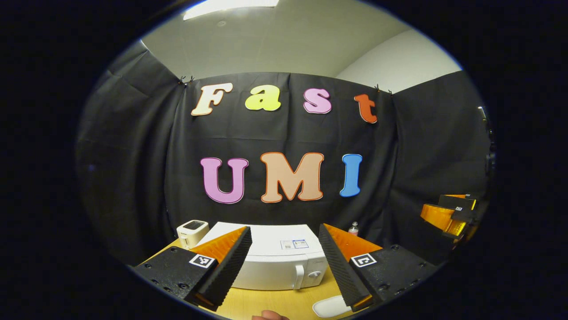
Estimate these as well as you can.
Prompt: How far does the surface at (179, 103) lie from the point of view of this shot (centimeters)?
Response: approximately 76.1cm

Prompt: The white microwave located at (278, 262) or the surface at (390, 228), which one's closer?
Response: the white microwave located at (278, 262)

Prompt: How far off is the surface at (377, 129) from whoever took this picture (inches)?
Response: approximately 32.9in

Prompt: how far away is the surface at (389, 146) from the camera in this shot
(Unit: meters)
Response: approximately 0.809m

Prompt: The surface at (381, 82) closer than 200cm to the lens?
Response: yep

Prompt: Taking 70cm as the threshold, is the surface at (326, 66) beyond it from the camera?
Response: yep

